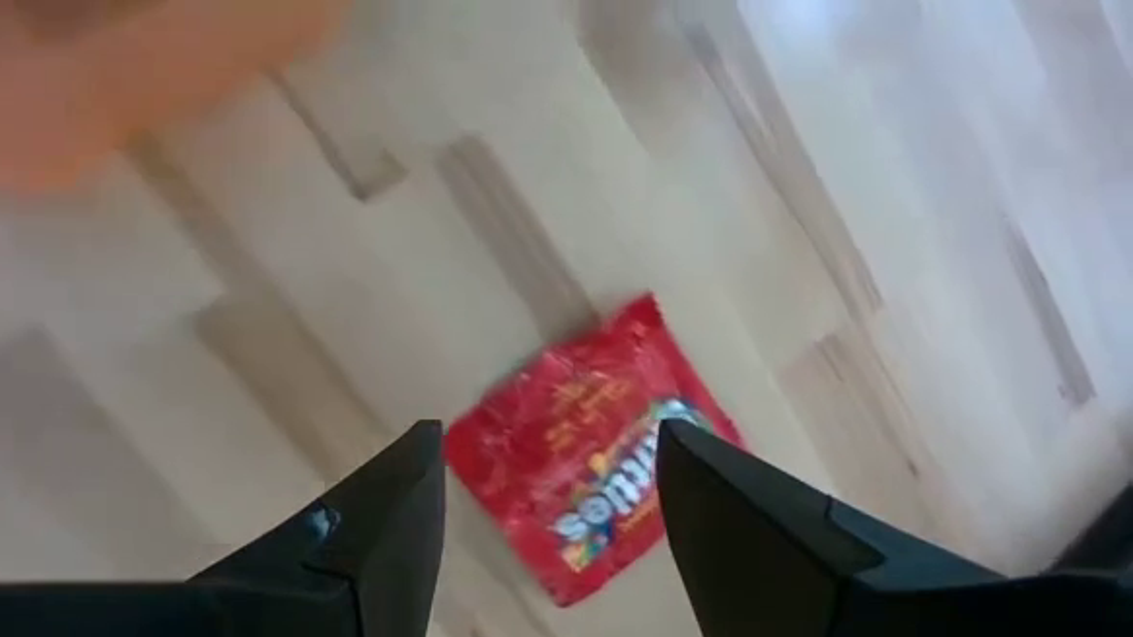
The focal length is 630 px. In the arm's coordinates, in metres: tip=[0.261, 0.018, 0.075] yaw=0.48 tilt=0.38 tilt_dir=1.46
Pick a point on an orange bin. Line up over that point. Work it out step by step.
Orange bin: at (30, 78)
Going straight down, the gripper lands at: (482, 392)
Gap right in the picture ≈ -0.119 m
Gap up in the picture ≈ 0.085 m
Picture right, in the arm's axes = (cos(yaw), sin(yaw)) = (cos(0.48), sin(0.48)) = (0.887, 0.462)
Picture up, in the arm's axes = (-sin(yaw), cos(yaw)) = (-0.462, 0.887)
Move = gap right × picture right + gap up × picture up = -0.119 × (0.887, 0.462) + 0.085 × (-0.462, 0.887) = (-0.145, 0.020) m
Goal = tip + move = (0.261, 0.018) + (-0.145, 0.020) = (0.116, 0.038) m
Length of the move = √((-0.145)² + 0.020²) = 0.146 m
Lined up before moving (within 0.02 m)? 0.146 ≥ 0.02, so no
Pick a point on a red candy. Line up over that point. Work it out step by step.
Red candy: at (552, 445)
Going straight down, the gripper lands at: (482, 392)
Gap right in the picture ≈ 0.021 m
Gap up in the picture ≈ -0.016 m
Picture right, in the arm's axes = (cos(yaw), sin(yaw)) = (cos(0.48), sin(0.48)) = (0.887, 0.462)
Picture up, in the arm's axes = (-sin(yaw), cos(yaw)) = (-0.462, 0.887)
Move = gap right × picture right + gap up × picture up = 0.021 × (0.887, 0.462) + (-0.016) × (-0.462, 0.887) = (0.026, -0.004) m
Goal = tip + move = (0.261, 0.018) + (0.026, -0.004) = (0.287, 0.014) m
Length of the move = √(0.026² + (-0.004)²) = 0.026 m
Lined up before moving (within 0.02 m)? 0.026 ≥ 0.02, so no
